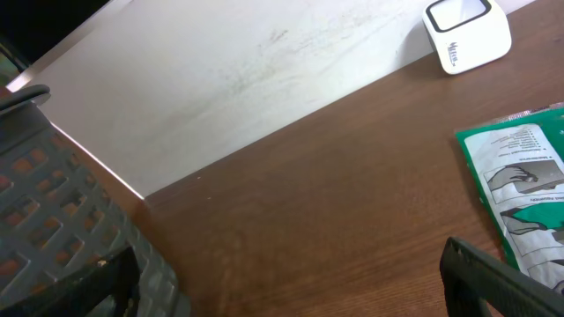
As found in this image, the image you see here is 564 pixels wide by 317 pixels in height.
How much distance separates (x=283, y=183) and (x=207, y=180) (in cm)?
23.7

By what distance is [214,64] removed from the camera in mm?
574

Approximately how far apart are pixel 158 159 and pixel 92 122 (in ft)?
0.542

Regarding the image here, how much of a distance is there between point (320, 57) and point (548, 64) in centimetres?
34.1

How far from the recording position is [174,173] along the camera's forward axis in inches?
28.02

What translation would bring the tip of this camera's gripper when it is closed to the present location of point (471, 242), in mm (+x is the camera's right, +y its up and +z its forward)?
(158, -36, 141)

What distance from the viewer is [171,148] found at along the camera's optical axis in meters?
0.675

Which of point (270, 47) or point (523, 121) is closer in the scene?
point (523, 121)

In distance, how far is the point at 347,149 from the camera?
441 millimetres

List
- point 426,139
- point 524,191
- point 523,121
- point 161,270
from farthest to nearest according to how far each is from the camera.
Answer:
point 426,139 > point 161,270 > point 523,121 > point 524,191

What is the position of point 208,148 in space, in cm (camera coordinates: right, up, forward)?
(-17.5, 2.5, 67.1)

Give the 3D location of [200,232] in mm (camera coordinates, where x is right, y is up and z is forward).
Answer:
(-137, -123, 475)

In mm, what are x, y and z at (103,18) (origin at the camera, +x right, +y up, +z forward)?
(-342, 267, 539)

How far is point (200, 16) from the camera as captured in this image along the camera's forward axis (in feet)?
1.739

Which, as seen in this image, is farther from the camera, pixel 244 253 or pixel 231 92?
pixel 231 92

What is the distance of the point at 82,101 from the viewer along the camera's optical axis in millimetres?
627

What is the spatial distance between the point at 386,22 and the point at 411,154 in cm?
29.9

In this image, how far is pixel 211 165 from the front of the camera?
69.0 cm

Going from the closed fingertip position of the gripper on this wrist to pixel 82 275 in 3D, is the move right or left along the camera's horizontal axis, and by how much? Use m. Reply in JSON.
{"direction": "left", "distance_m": 0.050}

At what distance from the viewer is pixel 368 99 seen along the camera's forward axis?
0.529 meters

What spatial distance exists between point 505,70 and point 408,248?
1.003ft

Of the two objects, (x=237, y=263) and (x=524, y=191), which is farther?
(x=237, y=263)

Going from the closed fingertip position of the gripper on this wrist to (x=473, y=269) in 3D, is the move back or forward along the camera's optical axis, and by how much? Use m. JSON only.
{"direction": "back", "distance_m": 0.023}

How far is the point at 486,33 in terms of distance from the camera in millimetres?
403

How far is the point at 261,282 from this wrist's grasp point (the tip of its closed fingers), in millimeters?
252

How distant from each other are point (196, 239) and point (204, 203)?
9.6 centimetres

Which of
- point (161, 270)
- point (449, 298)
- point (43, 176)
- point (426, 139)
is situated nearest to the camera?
point (449, 298)
